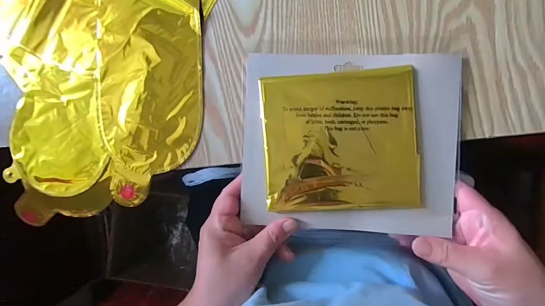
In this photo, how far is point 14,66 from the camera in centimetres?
32.0

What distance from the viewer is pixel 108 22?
0.31 meters

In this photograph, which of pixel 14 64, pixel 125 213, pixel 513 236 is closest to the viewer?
pixel 513 236

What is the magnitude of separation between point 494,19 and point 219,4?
0.833 ft

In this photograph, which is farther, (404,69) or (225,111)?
(225,111)

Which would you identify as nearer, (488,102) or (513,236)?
(513,236)

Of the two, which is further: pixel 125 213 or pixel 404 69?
pixel 125 213

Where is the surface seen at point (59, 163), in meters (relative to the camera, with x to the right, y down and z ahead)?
(-0.224, 0.011, 0.323)

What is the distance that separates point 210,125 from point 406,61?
0.20 meters

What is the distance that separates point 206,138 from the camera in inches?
12.15

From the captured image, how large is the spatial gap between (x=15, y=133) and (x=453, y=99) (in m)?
0.43

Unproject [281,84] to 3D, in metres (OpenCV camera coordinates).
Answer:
(0.008, -0.065, 0.292)

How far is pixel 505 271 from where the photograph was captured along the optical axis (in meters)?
0.23

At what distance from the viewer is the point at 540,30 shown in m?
0.27

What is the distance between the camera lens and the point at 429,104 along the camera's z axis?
0.915 feet

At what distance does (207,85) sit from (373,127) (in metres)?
0.16

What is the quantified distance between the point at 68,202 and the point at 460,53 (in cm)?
41.7

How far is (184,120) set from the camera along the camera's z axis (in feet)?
1.02

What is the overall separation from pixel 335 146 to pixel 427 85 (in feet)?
0.33

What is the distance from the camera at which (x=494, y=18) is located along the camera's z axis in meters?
0.28

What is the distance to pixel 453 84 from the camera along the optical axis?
0.27 meters

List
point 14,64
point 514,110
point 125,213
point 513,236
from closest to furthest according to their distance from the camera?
point 513,236 → point 514,110 → point 14,64 → point 125,213

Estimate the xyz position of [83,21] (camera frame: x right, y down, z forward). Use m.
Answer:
(-0.191, -0.133, 0.311)
